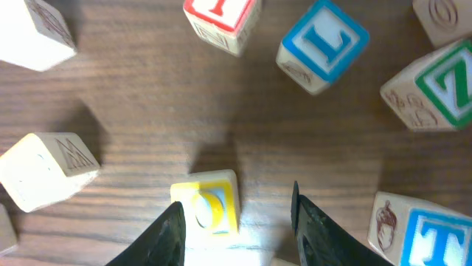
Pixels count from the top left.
Can you tell me the distance from the gripper's fingers to the cube @ <223, 19>?
1) 3.6cm 2) 14.5cm 3) 9.1cm 4) 5.7cm
3
What does the arm have to do, in the gripper's frame, to bring its fingertips to the block @ <325, 41>?
1) right by 4.2cm, then down by 6.3cm, then forward by 4.6cm 2) left by 4.2cm, then down by 6.3cm, then forward by 4.6cm 3) left by 4.2cm, then up by 6.3cm, then forward by 4.6cm 4) right by 4.2cm, then up by 6.3cm, then forward by 4.6cm
4
